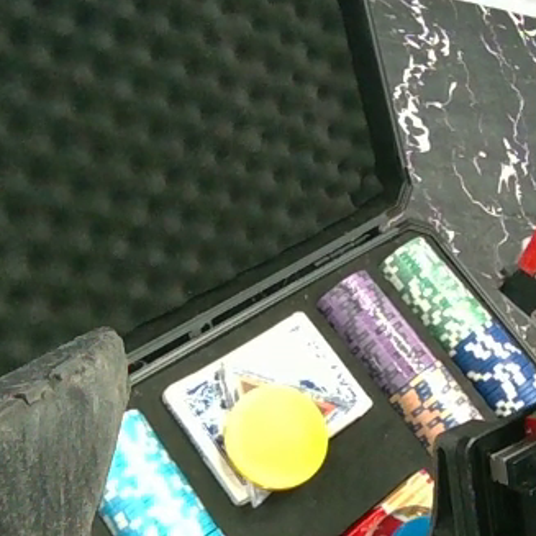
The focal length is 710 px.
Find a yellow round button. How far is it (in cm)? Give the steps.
Pixel: (276, 425)
Endpoints: (275, 386), (275, 489)
Span in pixels = 489 - 386 = 103 px
Actual span: about 4.9 cm
Depth = focal length * actual span / span in pixels = 710 * 4.9 / 103 = 33.8 cm
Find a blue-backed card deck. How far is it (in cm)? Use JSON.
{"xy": [290, 356], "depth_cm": 37.6}
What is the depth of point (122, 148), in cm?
35.7
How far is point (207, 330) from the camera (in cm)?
37.7
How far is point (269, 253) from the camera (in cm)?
41.8
